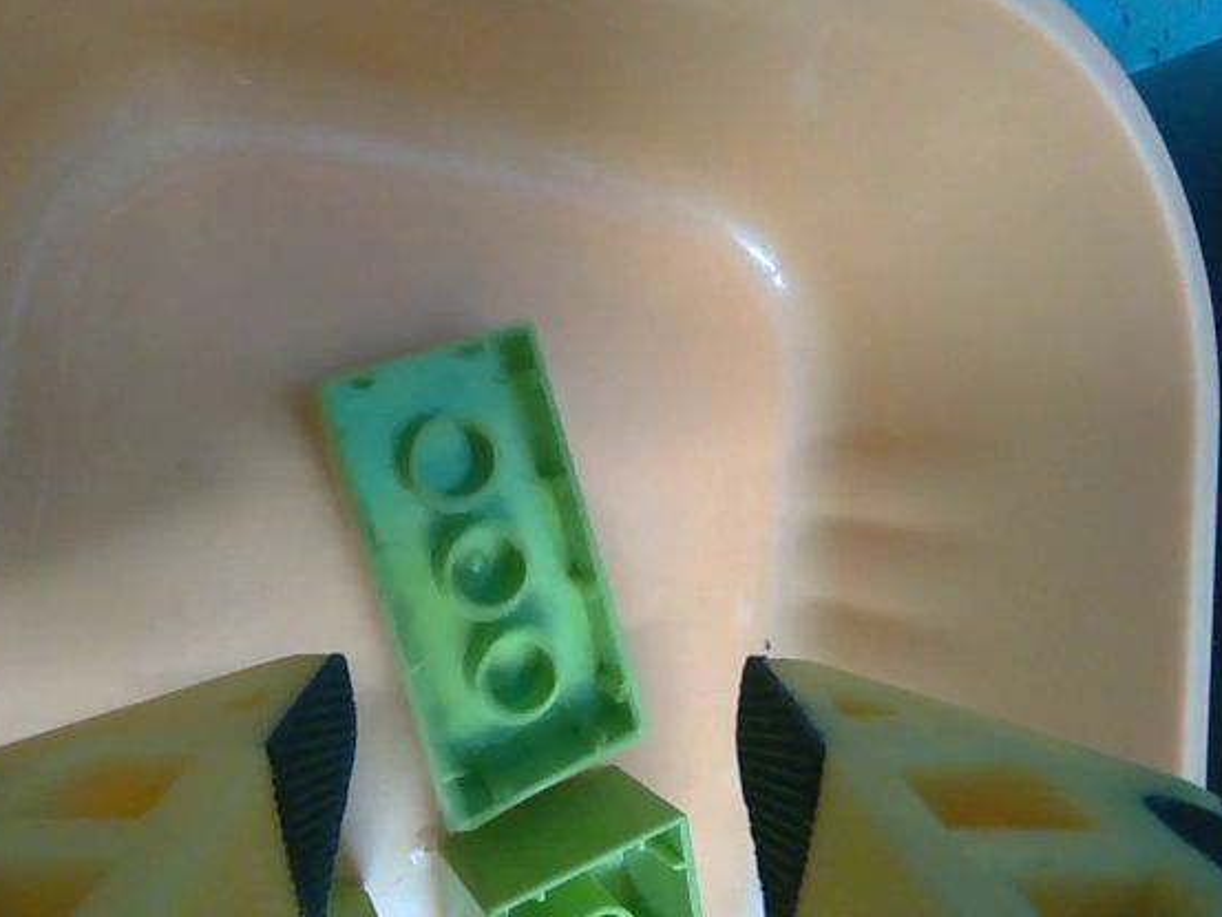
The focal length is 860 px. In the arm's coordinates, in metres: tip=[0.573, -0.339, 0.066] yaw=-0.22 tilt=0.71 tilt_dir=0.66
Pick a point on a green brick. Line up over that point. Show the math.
Green brick: pixel (480, 564)
Spot straight below the gripper: (448, 644)
Offset right in the image ≈ 0.005 m
Offset up in the image ≈ 0.010 m
Image right, in the arm's axes = (cos(yaw), sin(yaw)) = (cos(-0.22), sin(-0.22)) = (0.976, -0.218)
Image up, in the arm's axes = (-sin(yaw), cos(yaw)) = (0.218, 0.976)
Move = offset right × image right + offset up × image up = 0.005 × (0.976, -0.218) + 0.010 × (0.218, 0.976) = (0.007, 0.009) m
Target = tip + move = (0.573, -0.339) + (0.007, 0.009) = (0.580, -0.330) m
Distance to move = √(0.007² + 0.009²) = 0.011 m
Already lined up (within 0.02 m)? 0.011 < 0.02, so yes
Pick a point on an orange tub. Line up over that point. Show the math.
Orange tub: pixel (977, 299)
Spot straight below the gripper: (448, 644)
Offset right in the image ≈ 0.078 m
Offset up in the image ≈ 0.050 m
Image right, in the arm's axes = (cos(yaw), sin(yaw)) = (cos(-0.22), sin(-0.22)) = (0.976, -0.218)
Image up, in the arm's axes = (-sin(yaw), cos(yaw)) = (0.218, 0.976)
Move = offset right × image right + offset up × image up = 0.078 × (0.976, -0.218) + 0.050 × (0.218, 0.976) = (0.087, 0.032) m
Target = tip + move = (0.573, -0.339) + (0.087, 0.032) = (0.660, -0.307) m
Distance to move = √(0.087² + 0.032²) = 0.093 m
Already lined up (within 0.02 m)? 0.093 ≥ 0.02, so no
